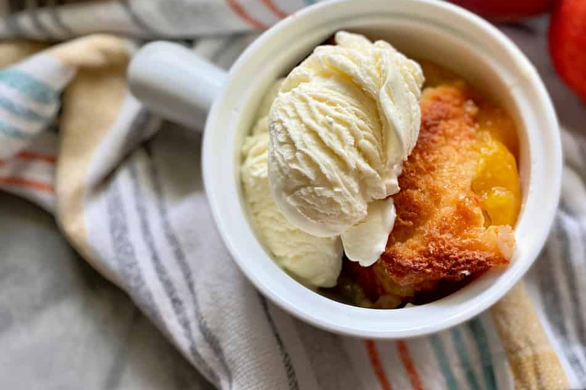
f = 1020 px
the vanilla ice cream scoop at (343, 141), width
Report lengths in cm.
4.6 centimeters, roughly.
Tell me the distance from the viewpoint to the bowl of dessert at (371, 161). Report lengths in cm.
33.6 centimeters.
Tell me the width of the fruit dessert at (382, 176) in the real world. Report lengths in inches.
3.8 inches wide.
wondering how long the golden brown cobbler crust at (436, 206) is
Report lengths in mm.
Probably 73 millimeters.
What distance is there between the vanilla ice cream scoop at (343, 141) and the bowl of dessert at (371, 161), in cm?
Best guess: 1.2 centimeters.
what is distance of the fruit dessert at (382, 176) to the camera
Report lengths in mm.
Around 339 millimeters.
